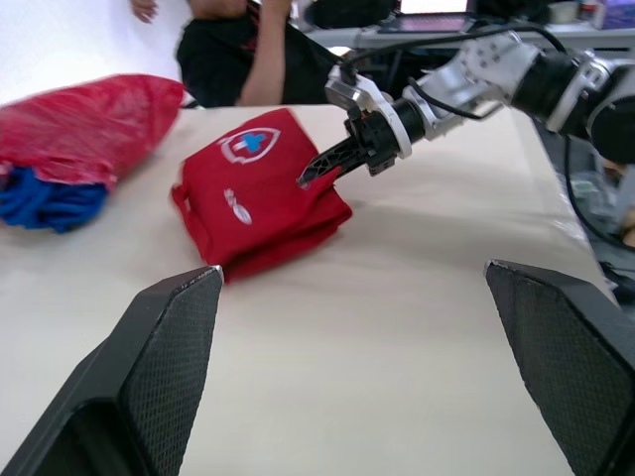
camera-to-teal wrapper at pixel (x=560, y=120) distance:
No teal wrapper visible.
dist the spot at pixel (x=571, y=437) to the spot at pixel (x=180, y=108):
66 cm.
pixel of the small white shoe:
Not in this picture.
the person at pixel (x=248, y=49) depth:
90 cm.
